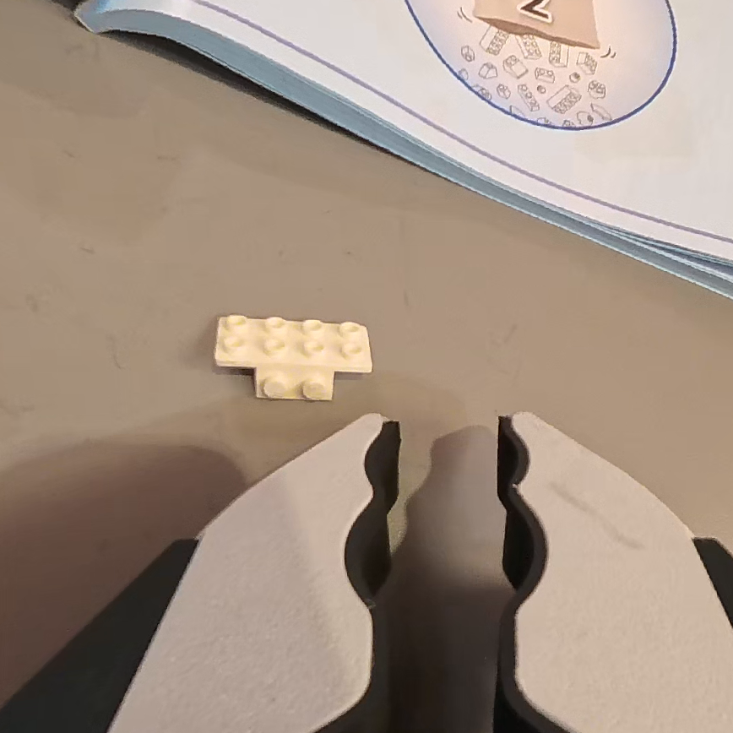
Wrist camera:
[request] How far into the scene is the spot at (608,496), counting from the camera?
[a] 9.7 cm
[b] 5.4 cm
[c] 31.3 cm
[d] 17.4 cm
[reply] a
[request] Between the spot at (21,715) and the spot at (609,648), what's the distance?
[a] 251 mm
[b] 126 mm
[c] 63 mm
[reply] c
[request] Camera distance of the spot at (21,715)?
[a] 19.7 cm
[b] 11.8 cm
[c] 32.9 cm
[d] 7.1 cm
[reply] d
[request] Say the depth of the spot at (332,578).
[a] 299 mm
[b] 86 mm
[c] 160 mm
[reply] b
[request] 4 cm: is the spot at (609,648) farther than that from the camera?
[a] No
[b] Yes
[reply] b
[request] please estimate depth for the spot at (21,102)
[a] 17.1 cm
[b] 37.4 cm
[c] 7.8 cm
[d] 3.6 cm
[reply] a
